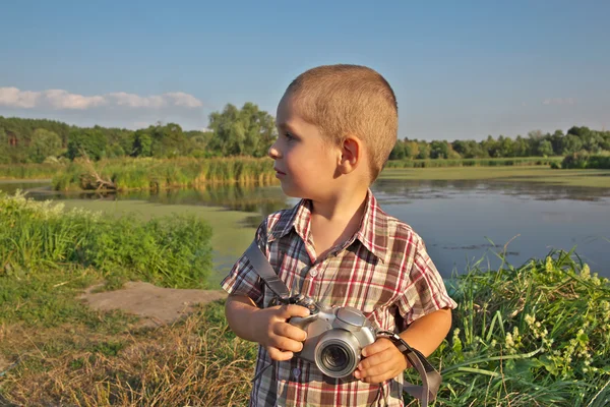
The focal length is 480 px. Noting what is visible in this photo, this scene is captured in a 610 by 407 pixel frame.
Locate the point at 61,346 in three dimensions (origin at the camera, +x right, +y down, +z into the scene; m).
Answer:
(-1.48, 0.87, 2.93)

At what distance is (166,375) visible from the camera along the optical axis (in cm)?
197

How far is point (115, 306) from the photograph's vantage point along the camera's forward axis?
3.77 m

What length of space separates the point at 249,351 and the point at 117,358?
2.41ft

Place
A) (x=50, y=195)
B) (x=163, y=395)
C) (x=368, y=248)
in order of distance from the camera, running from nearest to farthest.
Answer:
(x=368, y=248), (x=163, y=395), (x=50, y=195)

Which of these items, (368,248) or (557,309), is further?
(557,309)

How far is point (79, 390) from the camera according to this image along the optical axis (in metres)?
2.06

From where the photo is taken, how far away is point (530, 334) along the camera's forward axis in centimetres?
189

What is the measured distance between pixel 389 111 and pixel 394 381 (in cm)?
61

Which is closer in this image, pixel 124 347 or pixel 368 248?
pixel 368 248

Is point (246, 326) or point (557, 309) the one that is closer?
point (246, 326)

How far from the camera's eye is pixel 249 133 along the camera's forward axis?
28234 millimetres

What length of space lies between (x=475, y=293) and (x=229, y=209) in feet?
29.7

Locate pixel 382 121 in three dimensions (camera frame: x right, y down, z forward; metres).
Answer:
(0.17, -0.18, 1.04)

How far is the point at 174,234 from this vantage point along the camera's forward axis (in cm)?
565

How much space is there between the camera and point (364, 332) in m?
0.88

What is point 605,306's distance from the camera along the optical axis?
1.84m

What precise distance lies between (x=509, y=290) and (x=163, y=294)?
9.51 ft

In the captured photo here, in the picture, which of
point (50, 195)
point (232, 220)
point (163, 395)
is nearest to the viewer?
point (163, 395)

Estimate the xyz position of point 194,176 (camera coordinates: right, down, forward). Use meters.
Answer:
(-4.01, -0.98, 17.52)

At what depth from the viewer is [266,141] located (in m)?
28.8

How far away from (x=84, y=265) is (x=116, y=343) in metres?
2.21

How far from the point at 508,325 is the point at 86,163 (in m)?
16.3
